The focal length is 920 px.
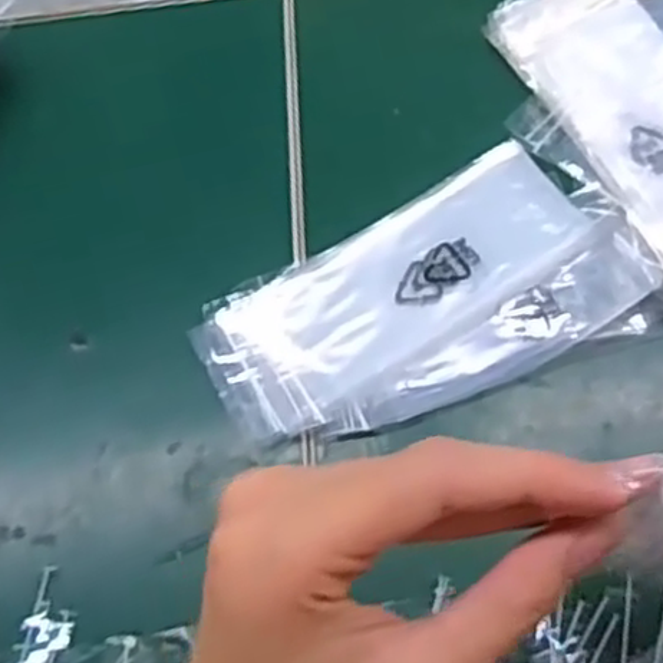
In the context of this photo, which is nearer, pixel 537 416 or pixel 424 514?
pixel 424 514

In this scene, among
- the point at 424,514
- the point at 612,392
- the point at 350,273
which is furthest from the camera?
the point at 350,273

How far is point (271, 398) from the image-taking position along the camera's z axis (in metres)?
0.41

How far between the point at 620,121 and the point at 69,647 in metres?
0.32

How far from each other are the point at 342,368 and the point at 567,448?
10.3 cm

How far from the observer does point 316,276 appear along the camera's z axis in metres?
0.43

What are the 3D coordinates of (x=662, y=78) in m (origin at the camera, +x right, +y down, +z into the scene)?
(0.160, -0.123, 0.417)

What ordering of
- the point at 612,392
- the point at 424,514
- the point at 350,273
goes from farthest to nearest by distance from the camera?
the point at 350,273 → the point at 612,392 → the point at 424,514

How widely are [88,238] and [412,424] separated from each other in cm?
18.0

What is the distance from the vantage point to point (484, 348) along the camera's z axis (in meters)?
0.40

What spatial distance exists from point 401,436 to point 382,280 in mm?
71

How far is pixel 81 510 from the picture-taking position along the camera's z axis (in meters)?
0.42

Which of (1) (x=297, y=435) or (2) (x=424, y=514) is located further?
(1) (x=297, y=435)

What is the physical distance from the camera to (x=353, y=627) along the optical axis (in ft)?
0.71

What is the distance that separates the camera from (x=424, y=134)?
0.45 metres

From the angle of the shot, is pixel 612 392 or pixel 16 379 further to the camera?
pixel 16 379

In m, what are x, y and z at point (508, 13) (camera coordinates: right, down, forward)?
(0.090, -0.163, 0.449)

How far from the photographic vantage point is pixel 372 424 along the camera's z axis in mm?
400

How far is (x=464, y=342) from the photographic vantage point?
0.40 metres

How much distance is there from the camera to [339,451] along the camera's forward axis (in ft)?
1.32

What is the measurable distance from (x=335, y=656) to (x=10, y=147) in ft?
1.16

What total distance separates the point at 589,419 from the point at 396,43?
0.22m

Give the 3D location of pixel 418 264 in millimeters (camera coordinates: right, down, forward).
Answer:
(40, -31, 419)
